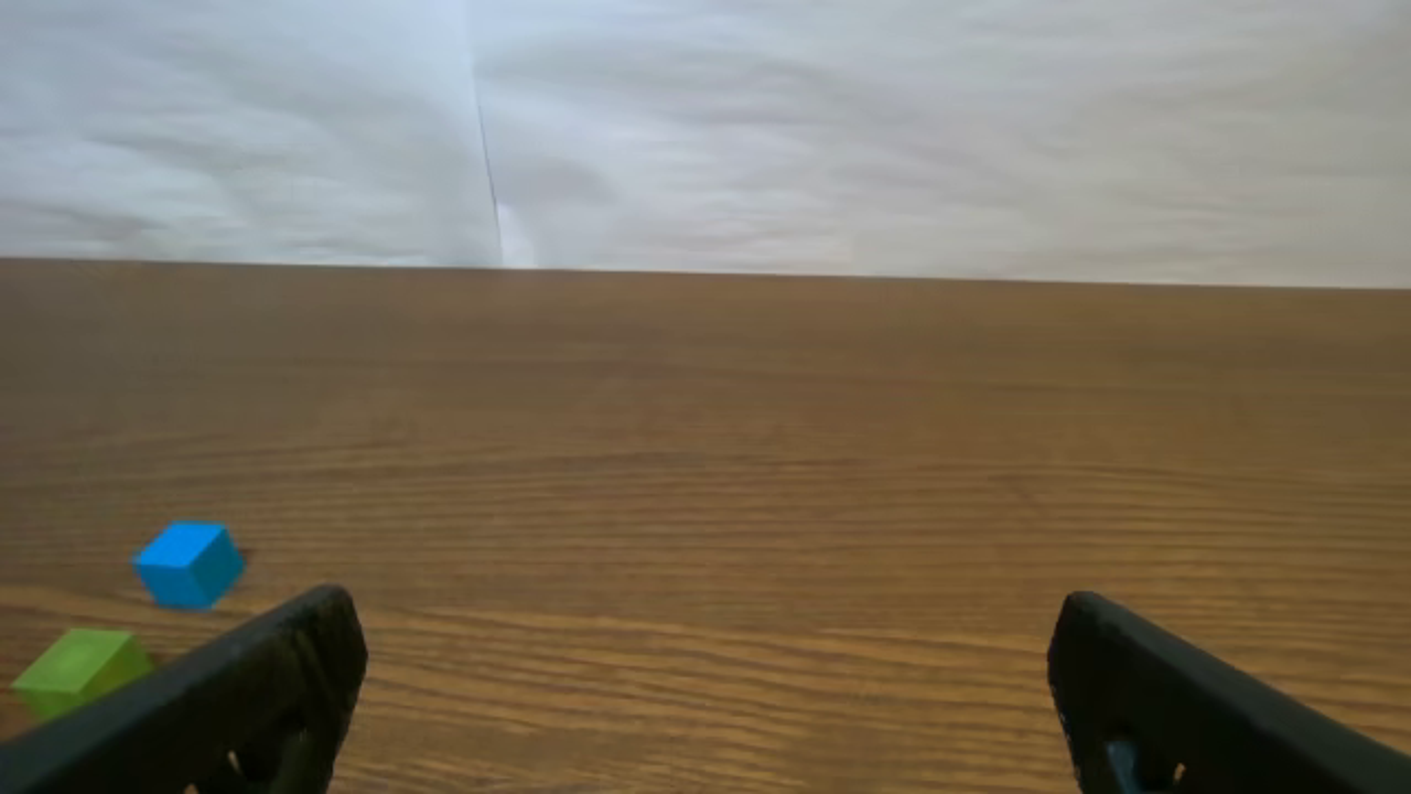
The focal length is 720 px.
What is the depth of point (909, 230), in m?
0.603
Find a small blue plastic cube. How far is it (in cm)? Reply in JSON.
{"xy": [188, 563], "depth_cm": 31.1}
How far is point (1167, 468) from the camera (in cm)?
40.5
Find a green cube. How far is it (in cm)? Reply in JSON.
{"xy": [95, 660], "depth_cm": 26.4}
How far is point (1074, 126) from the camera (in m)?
0.545
